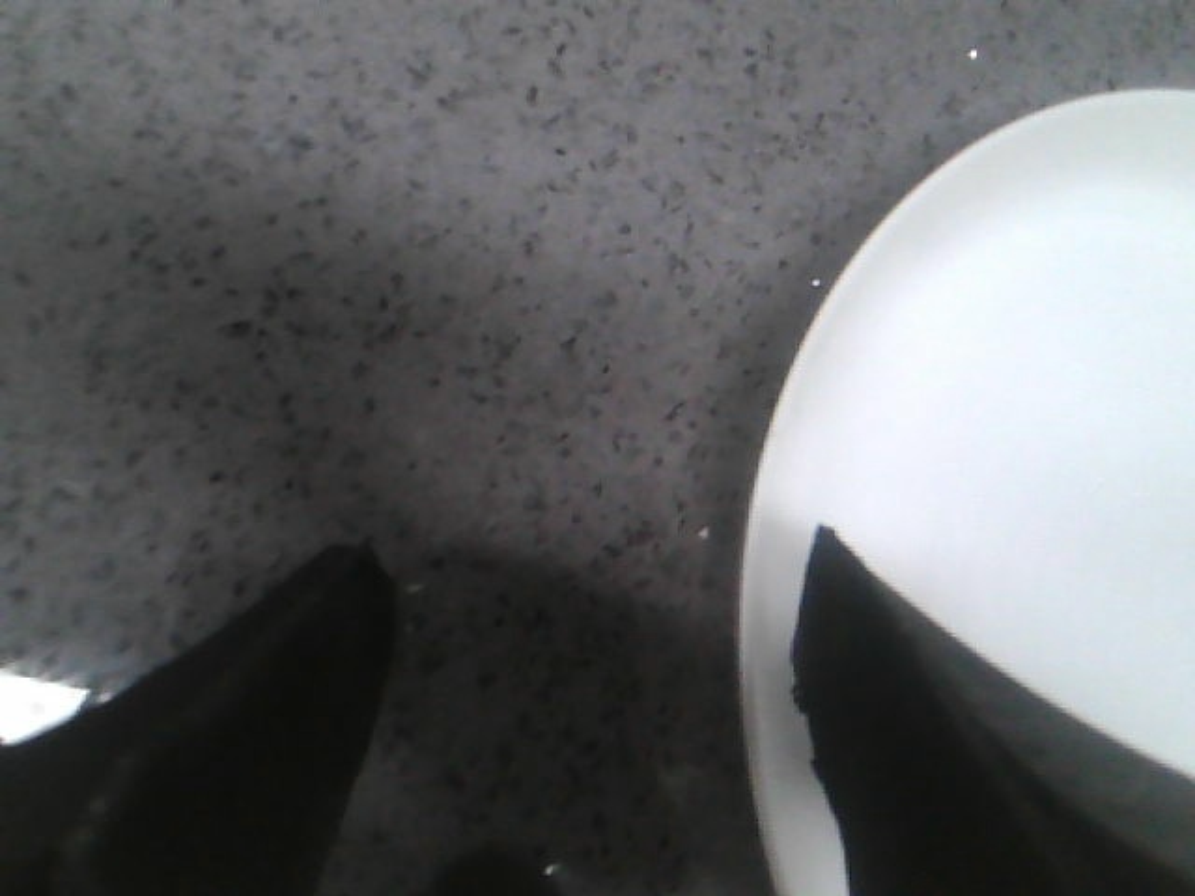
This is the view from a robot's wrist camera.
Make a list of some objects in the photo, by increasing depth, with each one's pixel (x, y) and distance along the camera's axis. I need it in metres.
- white object: [28, 706]; 0.121 m
- white plate: [992, 404]; 0.165 m

